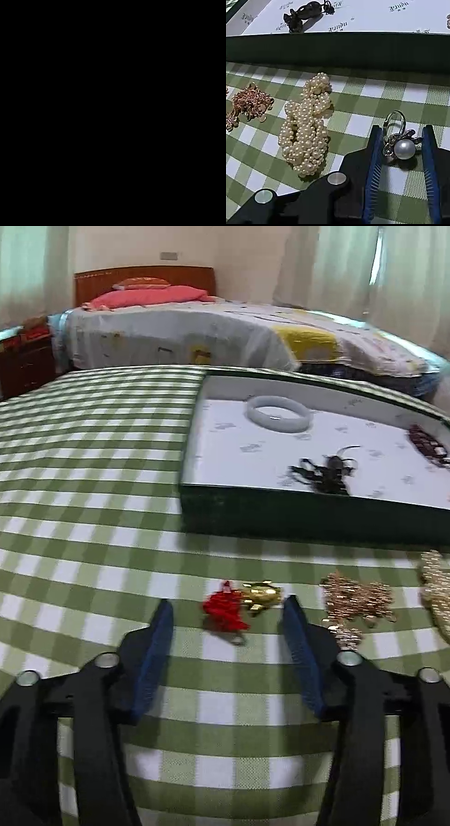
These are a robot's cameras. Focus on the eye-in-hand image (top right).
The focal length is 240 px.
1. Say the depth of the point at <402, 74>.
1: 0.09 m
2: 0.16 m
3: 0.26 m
2
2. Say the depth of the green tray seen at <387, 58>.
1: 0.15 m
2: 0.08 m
1
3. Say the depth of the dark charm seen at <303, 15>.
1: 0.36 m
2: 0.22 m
2
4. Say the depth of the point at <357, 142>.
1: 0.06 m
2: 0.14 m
2
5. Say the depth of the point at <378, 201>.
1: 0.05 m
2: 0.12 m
2
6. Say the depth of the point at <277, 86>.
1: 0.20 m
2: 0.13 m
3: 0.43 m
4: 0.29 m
1
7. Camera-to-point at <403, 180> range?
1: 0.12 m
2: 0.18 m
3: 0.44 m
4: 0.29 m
1
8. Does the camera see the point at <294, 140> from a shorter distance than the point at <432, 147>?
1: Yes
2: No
2
